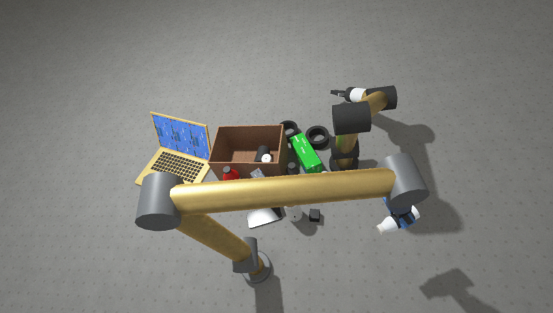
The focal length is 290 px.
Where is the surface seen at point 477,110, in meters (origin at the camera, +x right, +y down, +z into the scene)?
(0.918, -0.210, 1.304)

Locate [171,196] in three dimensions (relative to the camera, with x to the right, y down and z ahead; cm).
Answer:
(-20.7, 7.9, 56.3)

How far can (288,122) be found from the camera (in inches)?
55.06

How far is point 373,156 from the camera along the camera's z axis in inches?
49.72

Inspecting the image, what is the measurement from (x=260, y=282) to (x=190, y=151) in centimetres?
70.7

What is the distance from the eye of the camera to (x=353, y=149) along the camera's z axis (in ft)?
3.613

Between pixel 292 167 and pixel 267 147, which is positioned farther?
pixel 267 147

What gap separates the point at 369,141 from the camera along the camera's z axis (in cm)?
131.1

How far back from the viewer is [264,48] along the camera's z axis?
1.851 m

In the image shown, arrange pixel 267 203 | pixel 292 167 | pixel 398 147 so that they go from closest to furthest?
1. pixel 267 203
2. pixel 292 167
3. pixel 398 147

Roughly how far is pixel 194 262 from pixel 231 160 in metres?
0.486

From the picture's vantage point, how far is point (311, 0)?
2.086m

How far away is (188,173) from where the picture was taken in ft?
4.491

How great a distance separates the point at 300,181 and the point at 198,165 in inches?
35.51

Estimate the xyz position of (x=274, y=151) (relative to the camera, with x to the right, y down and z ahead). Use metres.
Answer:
(-0.008, -0.023, 1.366)

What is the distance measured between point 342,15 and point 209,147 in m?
1.303

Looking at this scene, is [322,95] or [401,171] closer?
[401,171]

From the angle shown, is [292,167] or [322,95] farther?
[322,95]

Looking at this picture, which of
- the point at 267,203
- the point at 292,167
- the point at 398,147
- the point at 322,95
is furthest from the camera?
the point at 322,95

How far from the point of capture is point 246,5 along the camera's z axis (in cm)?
220.6

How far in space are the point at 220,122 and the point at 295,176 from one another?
3.340 ft

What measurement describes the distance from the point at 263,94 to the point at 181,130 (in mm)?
508

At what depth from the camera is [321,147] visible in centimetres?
132.0
